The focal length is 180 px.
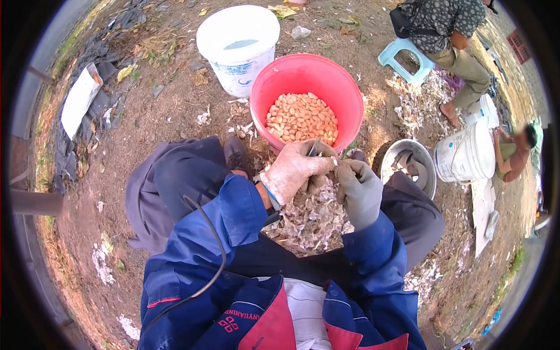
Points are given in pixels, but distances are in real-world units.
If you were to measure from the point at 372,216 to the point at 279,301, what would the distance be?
0.674 ft

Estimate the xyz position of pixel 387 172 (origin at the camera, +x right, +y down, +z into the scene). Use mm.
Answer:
(500, 20, 749)

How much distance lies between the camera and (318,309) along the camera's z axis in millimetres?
240

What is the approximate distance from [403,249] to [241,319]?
13.03 inches

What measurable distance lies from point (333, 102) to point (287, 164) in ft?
1.366

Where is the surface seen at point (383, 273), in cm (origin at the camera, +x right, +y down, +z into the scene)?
(20.2, 21.0, 26.9)

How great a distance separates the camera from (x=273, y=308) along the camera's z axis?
0.606ft

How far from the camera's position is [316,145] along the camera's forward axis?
0.312m

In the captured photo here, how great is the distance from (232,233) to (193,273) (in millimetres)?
102

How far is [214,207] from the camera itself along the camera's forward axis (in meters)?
0.303

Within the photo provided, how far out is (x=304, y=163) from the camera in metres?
0.286

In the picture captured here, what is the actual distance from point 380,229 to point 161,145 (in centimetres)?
89.8

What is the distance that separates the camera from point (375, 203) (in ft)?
0.931

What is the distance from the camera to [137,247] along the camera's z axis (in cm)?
64.6

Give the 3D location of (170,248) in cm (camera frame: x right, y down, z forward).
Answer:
(-20.3, 14.6, 25.6)

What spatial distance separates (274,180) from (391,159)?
72.5cm

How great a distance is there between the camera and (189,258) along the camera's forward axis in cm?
23.8

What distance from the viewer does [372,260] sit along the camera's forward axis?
0.279m
